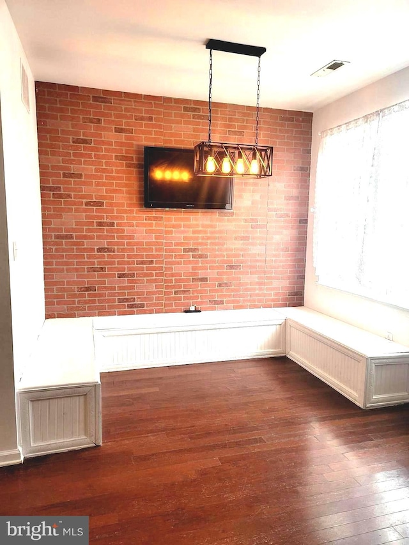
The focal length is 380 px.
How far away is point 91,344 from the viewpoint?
3322 mm

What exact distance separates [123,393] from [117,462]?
1.01 m

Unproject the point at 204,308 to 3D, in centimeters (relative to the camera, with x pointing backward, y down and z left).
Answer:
(-457, 44, 0)

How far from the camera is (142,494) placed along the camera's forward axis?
2188 mm

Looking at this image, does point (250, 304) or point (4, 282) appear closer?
point (4, 282)

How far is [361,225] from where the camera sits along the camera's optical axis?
12.4 feet

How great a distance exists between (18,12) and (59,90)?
1411 mm

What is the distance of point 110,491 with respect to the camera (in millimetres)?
2207

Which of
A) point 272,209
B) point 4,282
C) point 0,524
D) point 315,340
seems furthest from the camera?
point 272,209

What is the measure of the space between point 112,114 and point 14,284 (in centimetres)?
235

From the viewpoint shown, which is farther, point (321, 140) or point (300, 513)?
point (321, 140)

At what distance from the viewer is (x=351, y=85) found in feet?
12.3

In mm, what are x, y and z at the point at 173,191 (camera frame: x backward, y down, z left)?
(-4215, -897, 345)

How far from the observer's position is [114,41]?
2855 millimetres

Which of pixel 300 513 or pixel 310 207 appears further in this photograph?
pixel 310 207

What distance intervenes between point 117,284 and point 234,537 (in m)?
2.85

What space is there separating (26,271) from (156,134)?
83.4 inches

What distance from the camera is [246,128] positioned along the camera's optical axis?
447 cm

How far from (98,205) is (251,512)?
10.5 ft

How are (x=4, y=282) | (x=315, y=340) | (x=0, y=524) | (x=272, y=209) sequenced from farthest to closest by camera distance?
(x=272, y=209)
(x=315, y=340)
(x=4, y=282)
(x=0, y=524)

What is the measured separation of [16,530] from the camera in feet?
6.31

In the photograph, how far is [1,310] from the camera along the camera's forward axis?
7.72ft

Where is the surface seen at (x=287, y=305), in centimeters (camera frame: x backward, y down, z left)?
(-490, 42, -107)
